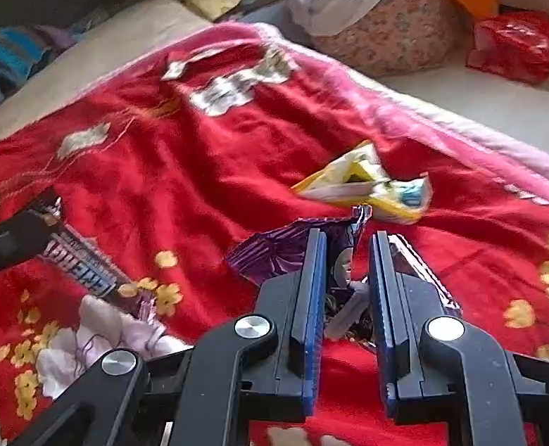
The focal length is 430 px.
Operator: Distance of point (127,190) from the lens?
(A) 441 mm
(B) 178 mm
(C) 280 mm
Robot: (A)
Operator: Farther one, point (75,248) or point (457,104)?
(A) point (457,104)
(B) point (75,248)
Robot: (A)
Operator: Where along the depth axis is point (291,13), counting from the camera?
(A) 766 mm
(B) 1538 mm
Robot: (B)
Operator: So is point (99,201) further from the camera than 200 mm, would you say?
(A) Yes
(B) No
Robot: (A)
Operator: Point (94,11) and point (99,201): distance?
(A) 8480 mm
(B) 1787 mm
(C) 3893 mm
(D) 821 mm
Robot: (B)
